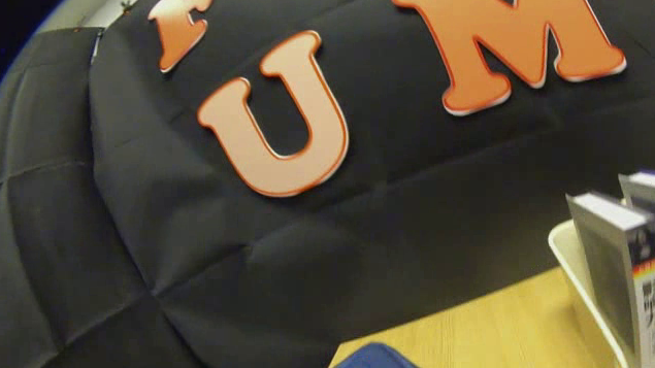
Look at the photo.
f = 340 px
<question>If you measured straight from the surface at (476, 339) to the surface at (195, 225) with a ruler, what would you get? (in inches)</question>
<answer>26.4 in</answer>
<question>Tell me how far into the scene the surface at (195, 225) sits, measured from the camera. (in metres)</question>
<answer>0.747 m</answer>
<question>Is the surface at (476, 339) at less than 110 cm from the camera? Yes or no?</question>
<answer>yes</answer>
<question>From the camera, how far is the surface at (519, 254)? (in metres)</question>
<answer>0.546 m</answer>
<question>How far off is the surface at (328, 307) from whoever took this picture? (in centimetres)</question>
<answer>72.7 cm</answer>
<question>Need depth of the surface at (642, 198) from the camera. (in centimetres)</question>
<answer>23.0 cm</answer>
